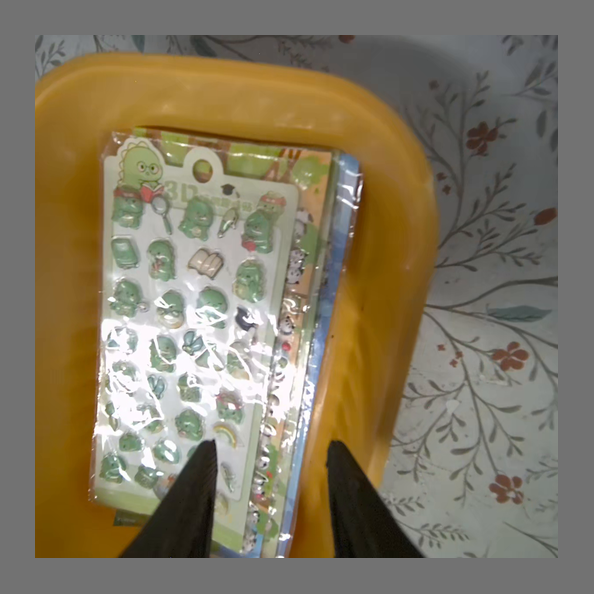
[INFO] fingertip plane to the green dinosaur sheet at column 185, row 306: 6 cm
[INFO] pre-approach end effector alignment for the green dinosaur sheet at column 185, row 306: Left 4 cm, then up 2 cm
